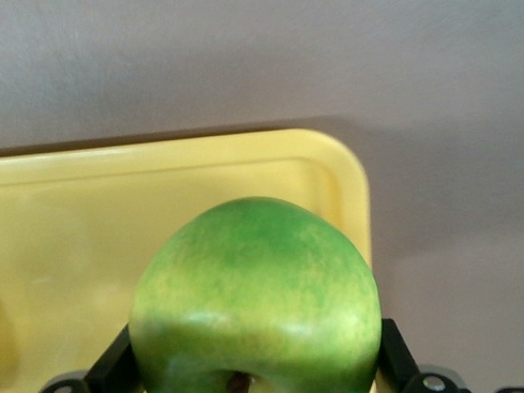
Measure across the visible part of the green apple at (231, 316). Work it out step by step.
Actual size: about 7.6 cm
Opposite edges: (130, 316), (380, 316)
Apparent size = 380 - 130 = 250 px
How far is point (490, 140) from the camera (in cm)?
23.2
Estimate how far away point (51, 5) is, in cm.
21.2
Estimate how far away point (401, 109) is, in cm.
22.7
